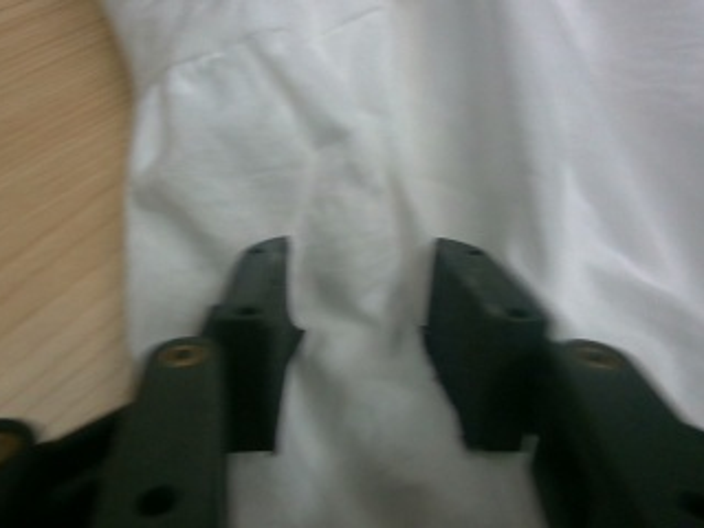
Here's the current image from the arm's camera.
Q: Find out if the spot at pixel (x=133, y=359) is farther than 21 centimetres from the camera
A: No.
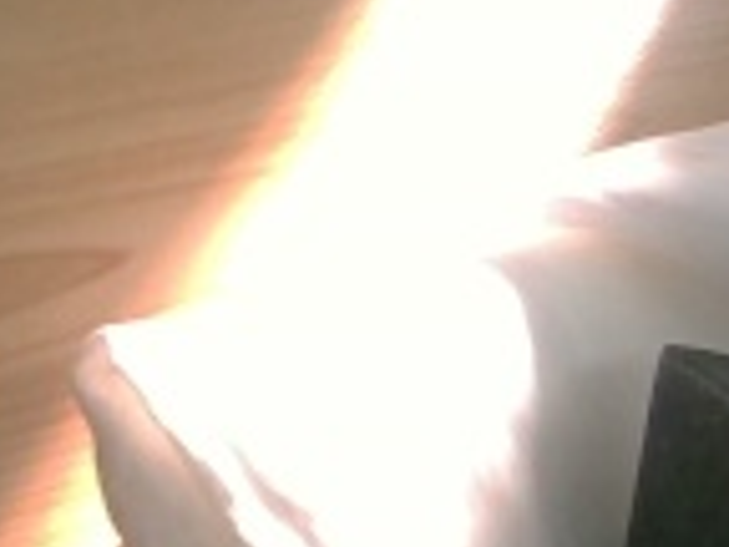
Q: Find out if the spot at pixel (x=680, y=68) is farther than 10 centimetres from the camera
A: Yes.
